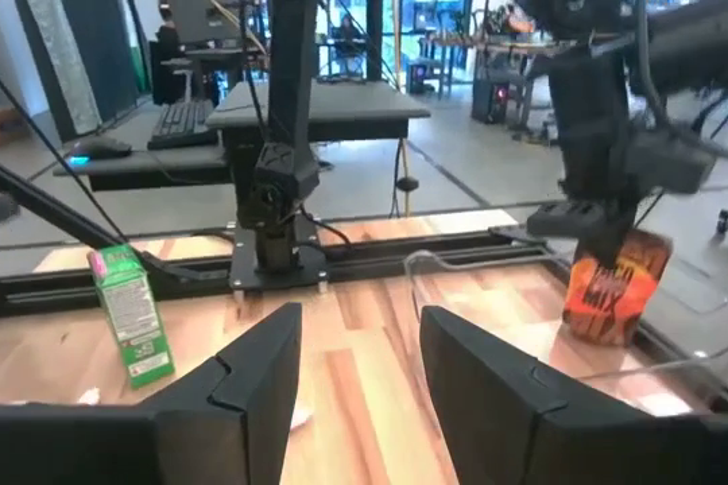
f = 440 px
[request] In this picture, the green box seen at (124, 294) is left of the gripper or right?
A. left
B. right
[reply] A
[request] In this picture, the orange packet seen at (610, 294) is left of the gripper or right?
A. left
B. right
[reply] B
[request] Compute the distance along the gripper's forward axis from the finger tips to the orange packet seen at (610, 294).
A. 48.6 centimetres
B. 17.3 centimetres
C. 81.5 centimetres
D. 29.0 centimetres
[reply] D
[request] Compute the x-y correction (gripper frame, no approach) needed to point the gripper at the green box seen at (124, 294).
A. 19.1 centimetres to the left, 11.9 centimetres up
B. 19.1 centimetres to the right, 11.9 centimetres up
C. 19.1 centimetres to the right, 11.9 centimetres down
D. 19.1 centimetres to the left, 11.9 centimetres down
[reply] D
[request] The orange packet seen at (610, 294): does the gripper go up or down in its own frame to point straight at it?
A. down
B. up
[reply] A
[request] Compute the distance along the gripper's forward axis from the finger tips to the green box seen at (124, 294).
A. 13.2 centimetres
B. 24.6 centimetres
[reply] B
